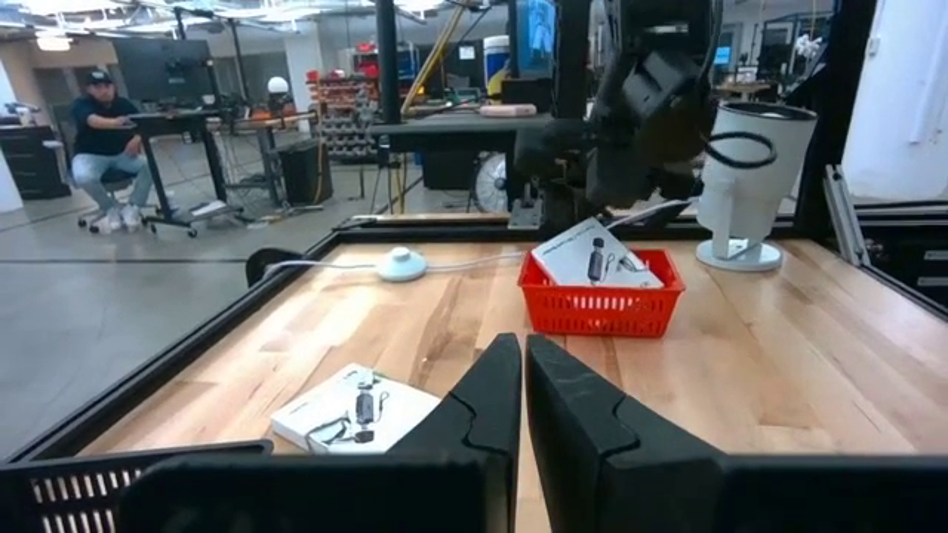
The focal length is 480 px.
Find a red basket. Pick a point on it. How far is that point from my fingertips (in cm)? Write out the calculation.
Where the fingertips would meet: pixel (522, 354), depth ≈ 11.0 cm
Red basket: pixel (571, 310), depth ≈ 49.0 cm
Ahead = object depth − fingertip depth = 49.0 − 11.0 = 38.0 cm
Right of the fingertips ≈ 8.5 cm
Down from the fingertips ≈ 2.2 cm
Straight-line distance = √(ahead² + right² + down²) = √(38.0² + 8.5² + 2.2²) = 39.0 cm
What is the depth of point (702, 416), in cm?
37.6
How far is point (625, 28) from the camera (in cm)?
38.3
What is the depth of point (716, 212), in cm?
61.8
